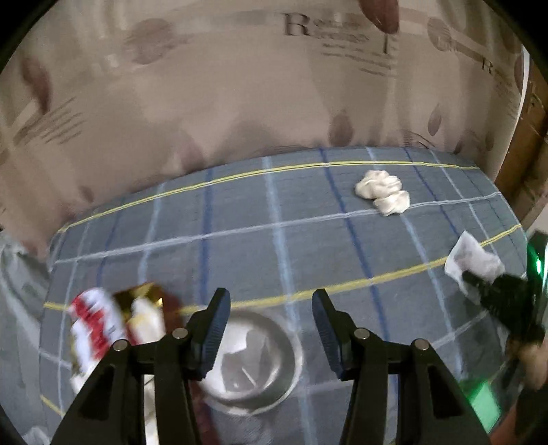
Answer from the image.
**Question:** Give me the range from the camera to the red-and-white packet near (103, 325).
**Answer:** 162 millimetres

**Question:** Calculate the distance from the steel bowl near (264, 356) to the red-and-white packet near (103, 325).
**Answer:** 179 millimetres

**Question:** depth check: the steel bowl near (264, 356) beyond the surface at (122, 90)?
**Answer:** nope

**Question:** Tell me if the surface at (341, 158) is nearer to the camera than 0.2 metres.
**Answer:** nope

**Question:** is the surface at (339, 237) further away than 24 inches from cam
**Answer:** nope

